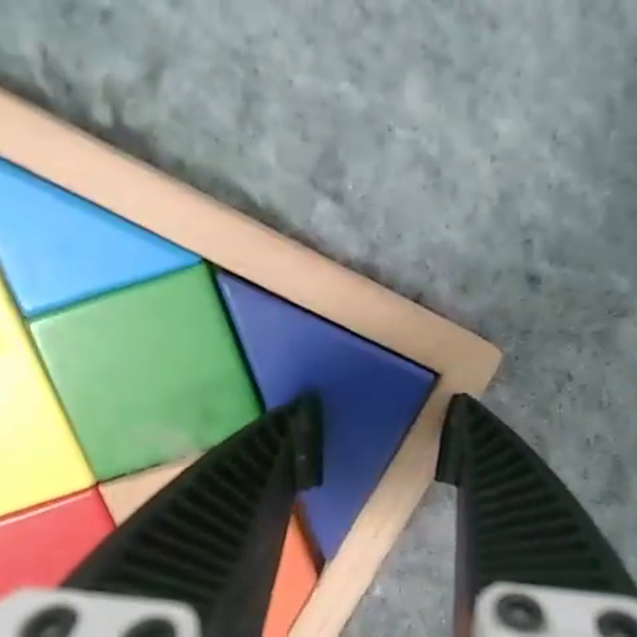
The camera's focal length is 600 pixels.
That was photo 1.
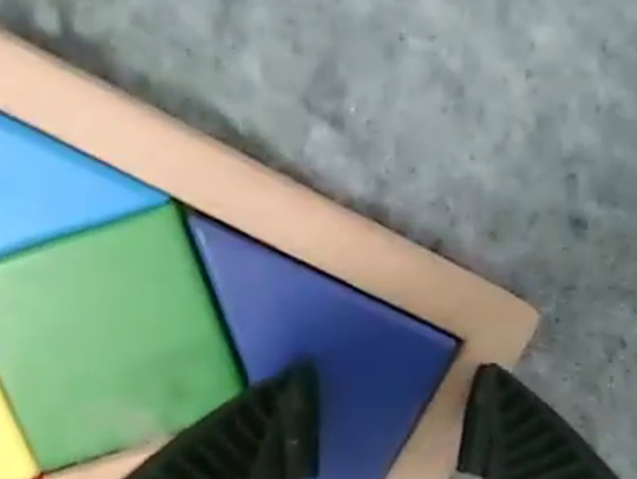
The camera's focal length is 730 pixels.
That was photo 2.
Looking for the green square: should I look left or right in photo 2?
left
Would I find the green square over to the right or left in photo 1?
left
